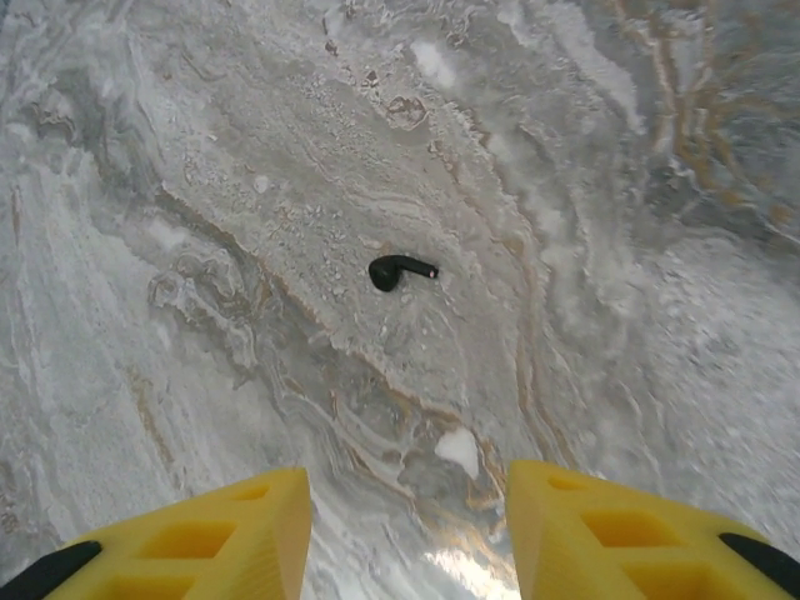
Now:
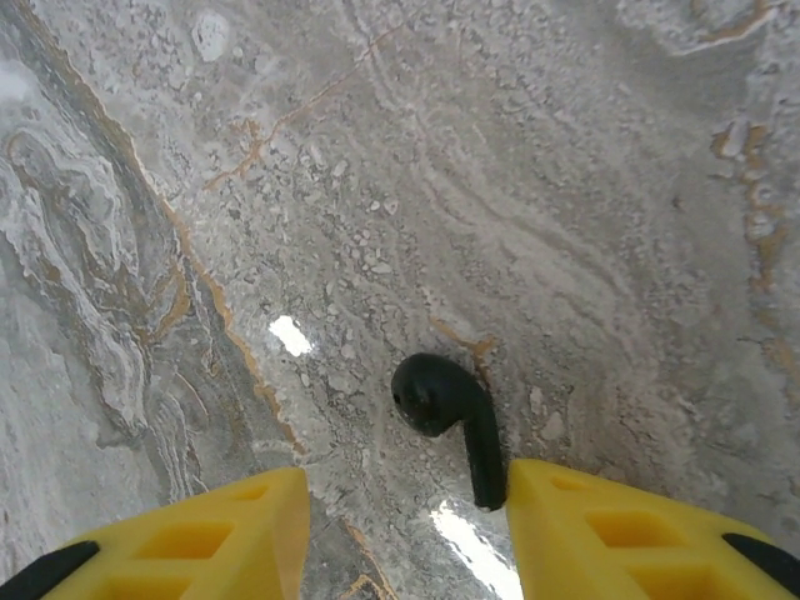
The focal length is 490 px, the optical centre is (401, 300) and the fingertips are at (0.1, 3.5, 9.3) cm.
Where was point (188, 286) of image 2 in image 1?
[267, 284]
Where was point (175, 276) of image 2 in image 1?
[261, 283]
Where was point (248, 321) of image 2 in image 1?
[295, 285]
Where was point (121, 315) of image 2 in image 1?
[238, 314]
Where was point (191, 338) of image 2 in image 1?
[272, 306]
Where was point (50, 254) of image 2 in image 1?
[200, 304]
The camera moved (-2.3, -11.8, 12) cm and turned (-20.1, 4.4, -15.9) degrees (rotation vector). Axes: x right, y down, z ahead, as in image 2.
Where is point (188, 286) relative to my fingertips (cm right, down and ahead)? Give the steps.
In image 1: (267, 284)
Lens distortion: small
Corrected for the turn = (267, 284) rotated by (20.1, -4.4, 15.9) degrees = (248, 54)
Disparity in y = 54 - 286 = -232 px
Pixels from centre = 54 - 300 = -246 px
Depth = (focal length * move down - pixels from centre * move ahead) / disparity = (490 * (-11.8) - (-246) * 12) / (-232) = (-5782 - (-2952)) / (-232) = -2830 / (-232) = 12.2 cm
Right of the camera = (x - centre x) * depth / focal length = (188 - 401) * 12.2 / 490 = -5.3 cm
Down from the camera = (y - centre y) * depth / focal length = (286 - 300) * 12.2 / 490 = -0.3 cm
Offset = (right, down, depth) - fingertips = (-5.3, -0.3, 12.2) - (0.1, 3.5, 9.3) = (-5.4, -3.8, 2.9) cm
Between the fingers? no
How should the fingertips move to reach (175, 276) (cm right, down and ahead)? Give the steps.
In image 1: (261, 283)
Lens distortion: small
Corrected for the turn = (261, 283) rotated by (20.1, -4.4, 15.9) degrees = (241, 50)
Disparity in y = 50 - 276 = -226 px
Pixels from centre = 50 - 300 = -250 px
Depth = (focal length * move down - pixels from centre * move ahead) / disparity = (490 * (-11.8) - (-250) * 12) / (-226) = (-5782 - (-3000)) / (-226) = -2782 / (-226) = 12.3 cm
Right of the camera = (x - centre x) * depth / focal length = (175 - 401) * 12.3 / 490 = -5.7 cm
Down from the camera = (y - centre y) * depth / focal length = (276 - 300) * 12.3 / 490 = -0.6 cm
Offset = (right, down, depth) - fingertips = (-5.7, -0.6, 12.3) - (0.1, 3.5, 9.3) = (-5.8, -4.1, 3.0) cm
Between the fingers? no
